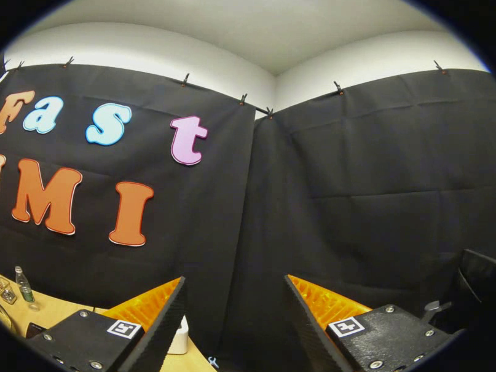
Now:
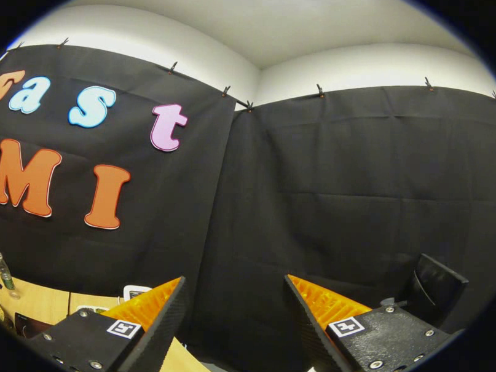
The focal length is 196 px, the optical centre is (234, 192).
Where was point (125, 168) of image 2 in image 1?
[148, 184]
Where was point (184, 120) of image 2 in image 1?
[204, 132]
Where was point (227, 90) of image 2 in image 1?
[244, 98]
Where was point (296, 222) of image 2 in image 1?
[330, 229]
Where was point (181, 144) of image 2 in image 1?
[204, 157]
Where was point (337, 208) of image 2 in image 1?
[372, 209]
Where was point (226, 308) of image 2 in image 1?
[259, 323]
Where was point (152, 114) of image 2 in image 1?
[171, 128]
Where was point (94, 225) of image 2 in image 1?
[120, 242]
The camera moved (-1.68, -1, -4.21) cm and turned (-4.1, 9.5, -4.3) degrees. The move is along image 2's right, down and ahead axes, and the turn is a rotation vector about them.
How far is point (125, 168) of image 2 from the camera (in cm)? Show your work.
Same point in image 1: (148, 184)
Lens distortion: too large to triangulate
Depth ≈ 71.8 cm
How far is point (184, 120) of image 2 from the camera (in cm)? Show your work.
Same point in image 1: (204, 132)
Lens distortion: too large to triangulate
Depth ≈ 88.5 cm
